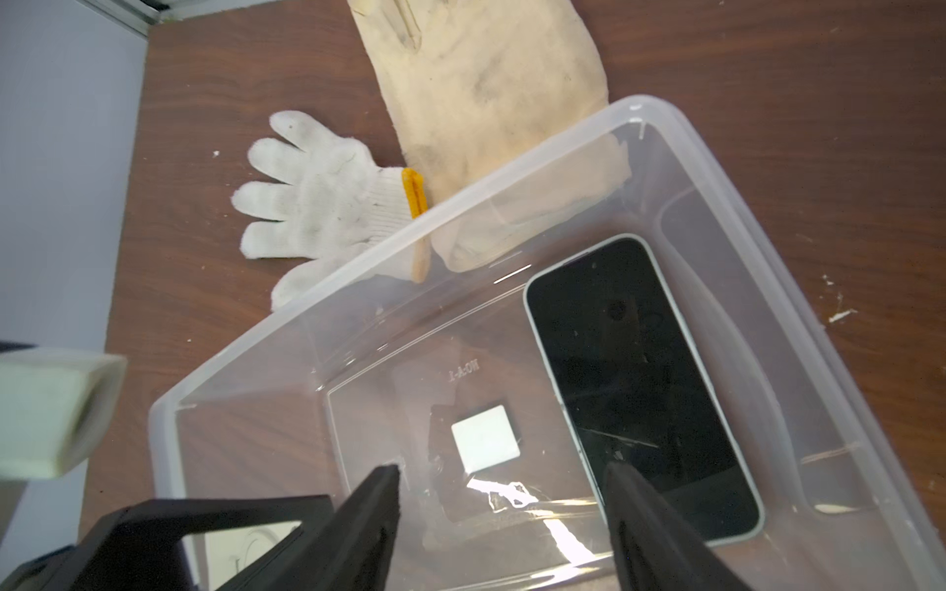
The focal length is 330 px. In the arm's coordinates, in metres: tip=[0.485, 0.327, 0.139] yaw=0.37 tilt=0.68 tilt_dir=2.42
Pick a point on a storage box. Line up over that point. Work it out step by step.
Storage box: at (340, 390)
Spot straight below the gripper: (544, 411)
Offset right in the image ~ -0.151 m
Offset up in the image ~ 0.003 m
Image right, in the arm's axes = (cos(yaw), sin(yaw)) = (cos(0.37), sin(0.37)) = (0.932, 0.362)
Image up, in the arm's axes = (-sin(yaw), cos(yaw)) = (-0.362, 0.932)
Move = offset right * image right + offset up * image up = -0.151 * (0.932, 0.362) + 0.003 * (-0.362, 0.932) = (-0.142, -0.052) m
New position = tip + move = (0.485, 0.327) + (-0.142, -0.052) = (0.343, 0.275) m
Distance to move = sqrt((-0.142)**2 + (-0.052)**2) = 0.151 m
Already lined up (within 0.02 m)? 0.151 >= 0.02, so no
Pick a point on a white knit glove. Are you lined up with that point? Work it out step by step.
White knit glove: at (340, 202)
Spot straight below the gripper: (544, 411)
Offset right in the image ~ -0.154 m
Offset up in the image ~ 0.138 m
Image right, in the arm's axes = (cos(yaw), sin(yaw)) = (cos(0.37), sin(0.37)) = (0.932, 0.362)
Image up, in the arm's axes = (-sin(yaw), cos(yaw)) = (-0.362, 0.932)
Move = offset right * image right + offset up * image up = -0.154 * (0.932, 0.362) + 0.138 * (-0.362, 0.932) = (-0.193, 0.073) m
New position = tip + move = (0.485, 0.327) + (-0.193, 0.073) = (0.292, 0.400) m
Distance to move = sqrt((-0.193)**2 + 0.073**2) = 0.206 m
Lined up (within 0.02 m)? 0.206 >= 0.02, so no
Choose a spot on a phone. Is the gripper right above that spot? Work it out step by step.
Phone: at (635, 392)
Spot straight below the gripper: (544, 411)
Offset right in the image ~ 0.049 m
Offset up in the image ~ 0.014 m
Image right, in the arm's axes = (cos(yaw), sin(yaw)) = (cos(0.37), sin(0.37)) = (0.932, 0.362)
Image up, in the arm's axes = (-sin(yaw), cos(yaw)) = (-0.362, 0.932)
Move = offset right * image right + offset up * image up = 0.049 * (0.932, 0.362) + 0.014 * (-0.362, 0.932) = (0.041, 0.031) m
New position = tip + move = (0.485, 0.327) + (0.041, 0.031) = (0.526, 0.358) m
Distance to move = sqrt(0.041**2 + 0.031**2) = 0.051 m
Lined up (within 0.02 m)? 0.051 >= 0.02, so no
